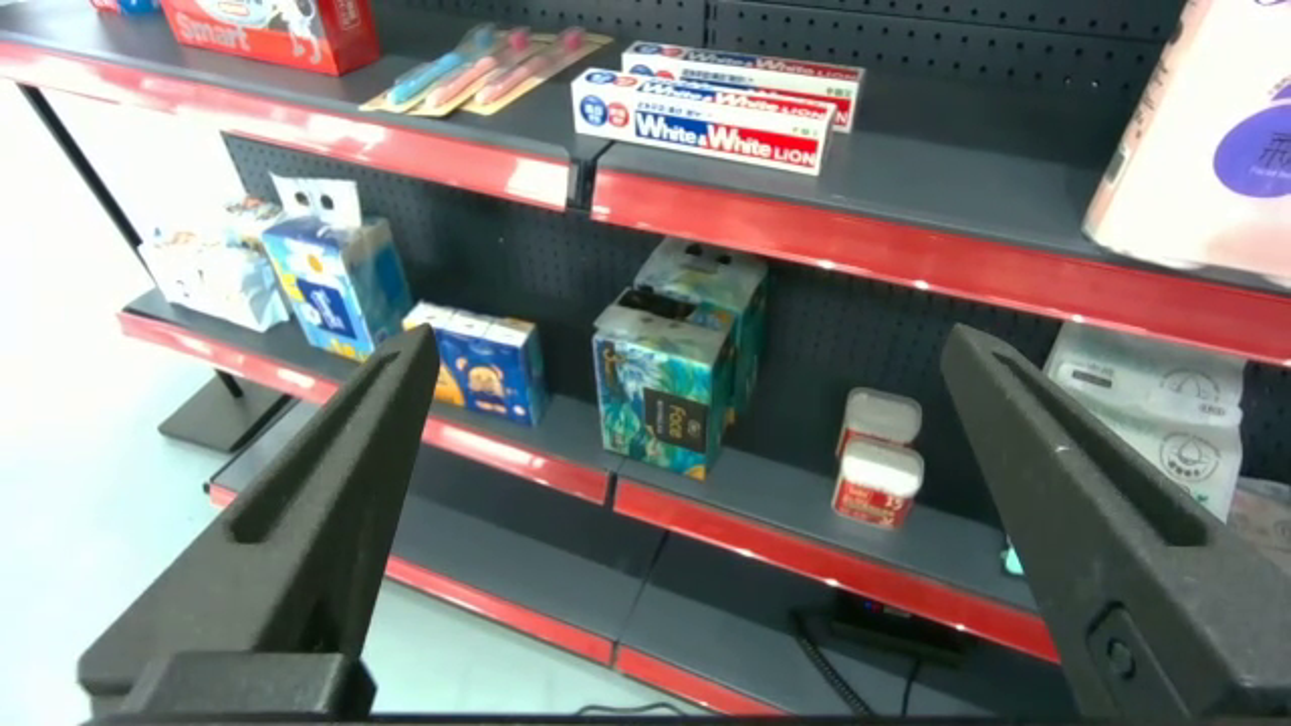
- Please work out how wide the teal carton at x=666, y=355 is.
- 14.6 centimeters
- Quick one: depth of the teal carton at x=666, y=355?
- 65.6 centimeters
